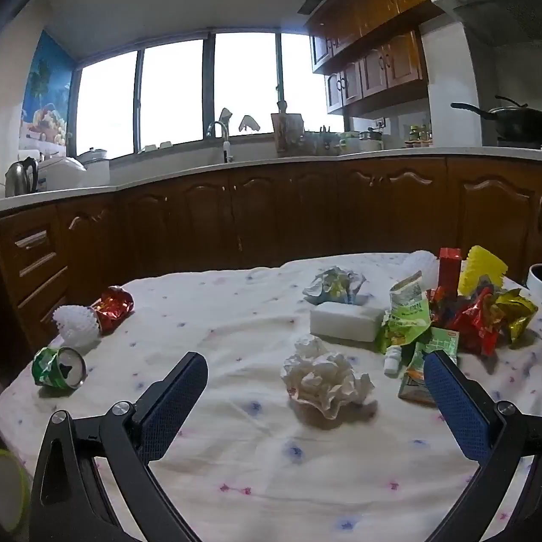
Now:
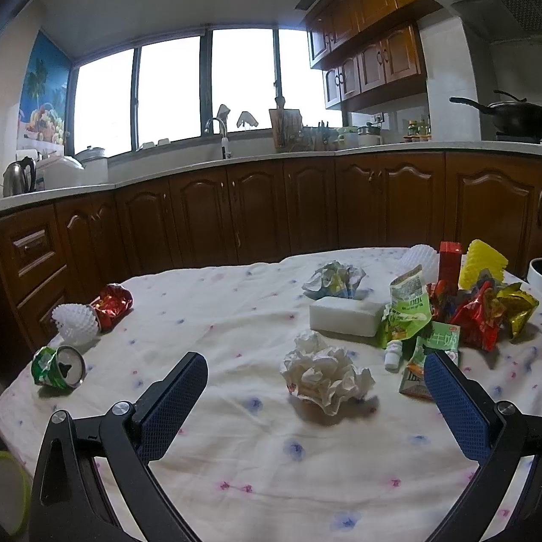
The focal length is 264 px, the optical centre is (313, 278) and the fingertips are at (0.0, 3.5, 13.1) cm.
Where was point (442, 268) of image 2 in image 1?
[442, 274]
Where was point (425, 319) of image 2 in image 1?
[424, 325]
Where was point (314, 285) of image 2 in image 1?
[315, 290]
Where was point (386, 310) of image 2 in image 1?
[385, 315]
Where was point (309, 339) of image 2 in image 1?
[309, 343]
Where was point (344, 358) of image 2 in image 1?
[344, 363]
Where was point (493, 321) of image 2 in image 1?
[492, 327]
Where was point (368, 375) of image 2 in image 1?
[368, 380]
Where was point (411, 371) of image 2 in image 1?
[410, 376]
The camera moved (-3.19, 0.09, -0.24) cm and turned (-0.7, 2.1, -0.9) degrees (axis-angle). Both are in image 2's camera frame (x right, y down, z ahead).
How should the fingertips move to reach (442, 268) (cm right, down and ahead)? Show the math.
Match in image 1: (442, 274)
Lens distortion: too large to triangulate
Depth: about 31.7 cm
Right of the camera: about 17.0 cm
Down from the camera: about -1.3 cm
Offset = (right, down, depth) - fingertips = (17.0, -1.3, 31.7) - (0.0, 3.5, 13.1) = (17.0, -4.8, 18.6) cm
Between the fingers? no
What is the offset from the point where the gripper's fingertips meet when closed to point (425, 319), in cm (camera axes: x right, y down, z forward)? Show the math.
Match in image 1: (424, 325)
Lens distortion: too large to triangulate
Depth: about 24.5 cm
Right of the camera: about 11.2 cm
Down from the camera: about 4.2 cm
Offset = (right, down, depth) - fingertips = (11.2, 4.2, 24.5) - (0.0, 3.5, 13.1) = (11.2, 0.7, 11.4) cm
Between the fingers? no
